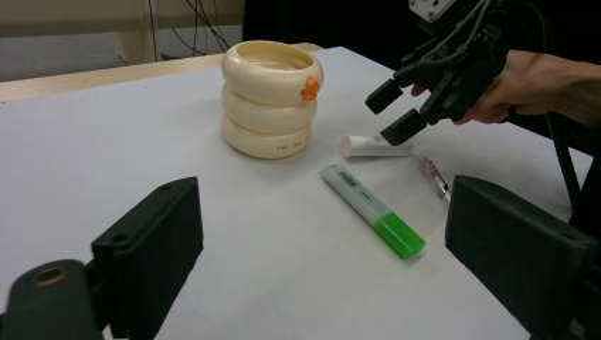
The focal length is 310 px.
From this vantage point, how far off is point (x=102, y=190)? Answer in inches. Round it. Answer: It's about 10 in away.
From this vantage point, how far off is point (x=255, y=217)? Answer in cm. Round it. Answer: I'd estimate 27 cm.
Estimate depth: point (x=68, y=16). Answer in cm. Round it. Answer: About 134 cm from the camera.
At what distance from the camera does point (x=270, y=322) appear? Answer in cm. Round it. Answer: The camera is 20 cm from point (x=270, y=322).
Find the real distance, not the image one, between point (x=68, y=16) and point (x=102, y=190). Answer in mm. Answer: My estimate is 1532 mm.
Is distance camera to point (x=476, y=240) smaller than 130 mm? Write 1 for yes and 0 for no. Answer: 1
